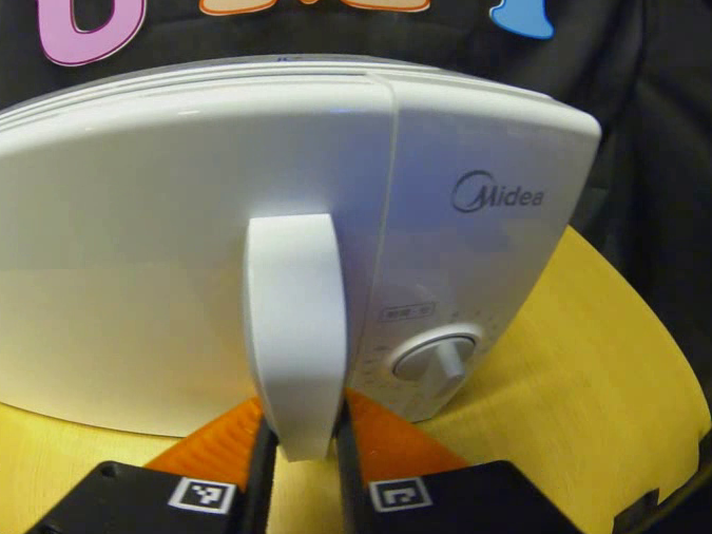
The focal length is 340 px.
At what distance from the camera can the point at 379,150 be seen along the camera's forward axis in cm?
6.7

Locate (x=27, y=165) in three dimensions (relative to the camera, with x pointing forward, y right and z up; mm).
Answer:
(48, -77, 27)

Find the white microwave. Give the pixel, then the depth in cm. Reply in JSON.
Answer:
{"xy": [136, 254], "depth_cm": 7.4}

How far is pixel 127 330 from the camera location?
0.095 metres

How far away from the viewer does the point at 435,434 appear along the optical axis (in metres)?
0.223

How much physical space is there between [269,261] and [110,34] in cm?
62.7

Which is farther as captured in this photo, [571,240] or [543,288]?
[571,240]

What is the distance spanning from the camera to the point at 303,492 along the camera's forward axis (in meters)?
0.179

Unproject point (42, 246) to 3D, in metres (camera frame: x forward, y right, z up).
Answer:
(0.065, -0.088, 0.005)

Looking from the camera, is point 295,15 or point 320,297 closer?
point 320,297

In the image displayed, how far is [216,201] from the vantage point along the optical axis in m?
0.069

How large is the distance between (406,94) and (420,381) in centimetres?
13.2

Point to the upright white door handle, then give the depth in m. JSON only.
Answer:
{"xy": [292, 318], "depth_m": 0.066}

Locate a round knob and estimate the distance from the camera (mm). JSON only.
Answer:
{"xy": [437, 357], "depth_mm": 123}

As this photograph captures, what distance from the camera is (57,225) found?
0.203 ft

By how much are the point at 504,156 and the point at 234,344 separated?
0.344 feet

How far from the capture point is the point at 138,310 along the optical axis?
8.9 centimetres

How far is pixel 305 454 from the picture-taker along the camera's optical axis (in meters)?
0.128

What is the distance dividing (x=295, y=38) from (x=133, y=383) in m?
0.527

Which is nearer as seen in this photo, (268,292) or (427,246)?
(268,292)
